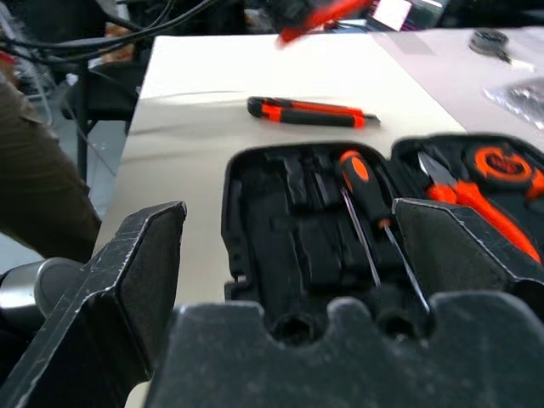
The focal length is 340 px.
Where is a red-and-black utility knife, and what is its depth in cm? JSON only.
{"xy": [278, 110], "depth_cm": 38.0}
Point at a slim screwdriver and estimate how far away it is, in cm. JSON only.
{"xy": [361, 182], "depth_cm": 27.5}
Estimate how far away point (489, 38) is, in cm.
56.1
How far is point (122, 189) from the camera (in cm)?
29.9
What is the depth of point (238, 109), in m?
0.411
